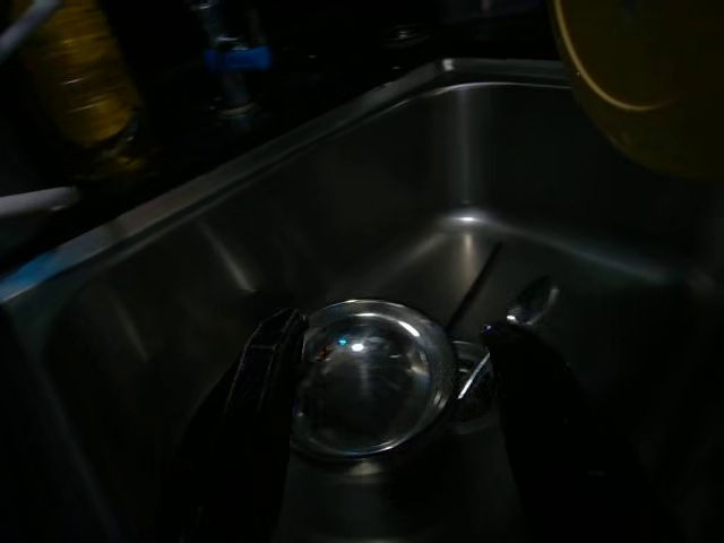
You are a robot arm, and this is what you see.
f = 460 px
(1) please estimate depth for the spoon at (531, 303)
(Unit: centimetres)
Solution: 44 centimetres.
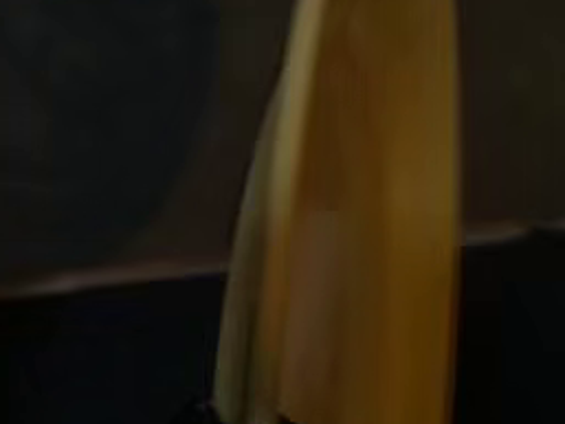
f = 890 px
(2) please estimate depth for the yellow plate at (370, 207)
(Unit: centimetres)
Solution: 20 centimetres.
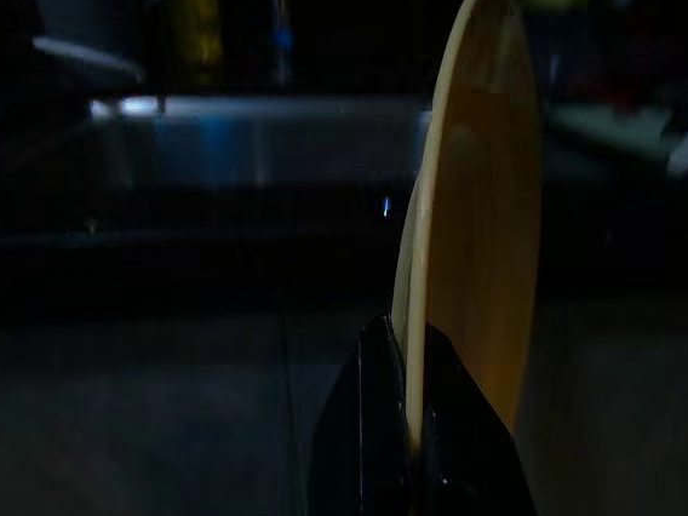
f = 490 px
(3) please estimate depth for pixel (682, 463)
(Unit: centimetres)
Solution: 44 centimetres.
